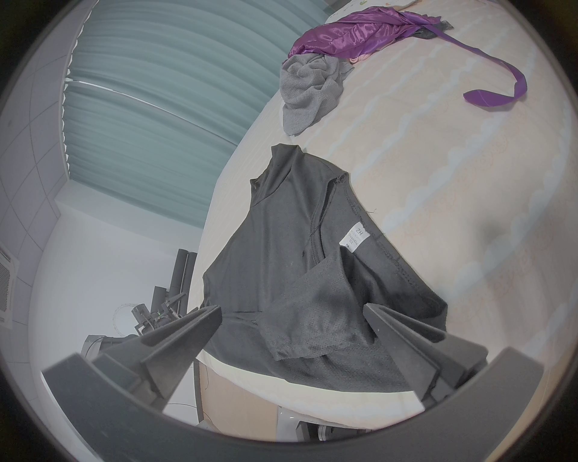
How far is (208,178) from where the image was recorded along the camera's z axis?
1793mm

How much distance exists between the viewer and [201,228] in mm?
2601

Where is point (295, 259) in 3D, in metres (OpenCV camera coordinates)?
(0.009, 0.037, 0.201)

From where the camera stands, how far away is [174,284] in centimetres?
181.3

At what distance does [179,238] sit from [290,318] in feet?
8.973

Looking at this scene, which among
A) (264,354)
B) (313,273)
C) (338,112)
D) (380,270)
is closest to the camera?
(380,270)

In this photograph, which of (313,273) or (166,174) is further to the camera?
(166,174)

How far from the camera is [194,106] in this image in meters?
1.074

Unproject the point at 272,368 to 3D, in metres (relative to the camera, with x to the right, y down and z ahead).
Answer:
(-0.021, 0.177, 0.160)

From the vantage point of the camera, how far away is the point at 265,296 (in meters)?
0.223

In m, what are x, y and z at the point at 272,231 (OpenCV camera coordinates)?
(-0.028, 0.001, 0.268)

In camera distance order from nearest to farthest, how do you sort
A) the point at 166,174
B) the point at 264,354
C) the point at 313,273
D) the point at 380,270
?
the point at 380,270 → the point at 313,273 → the point at 264,354 → the point at 166,174

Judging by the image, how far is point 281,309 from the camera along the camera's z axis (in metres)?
0.164

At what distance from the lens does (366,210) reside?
0.150 m

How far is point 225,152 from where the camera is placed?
1.534 m

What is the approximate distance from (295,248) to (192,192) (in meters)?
2.267

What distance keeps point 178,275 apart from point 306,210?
2.434 m

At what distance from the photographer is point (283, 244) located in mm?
232

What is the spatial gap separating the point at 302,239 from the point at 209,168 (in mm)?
1913

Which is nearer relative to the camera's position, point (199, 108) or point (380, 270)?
point (380, 270)

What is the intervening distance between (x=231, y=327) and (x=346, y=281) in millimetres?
274

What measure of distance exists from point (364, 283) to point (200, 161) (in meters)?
2.009

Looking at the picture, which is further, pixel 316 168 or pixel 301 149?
pixel 301 149
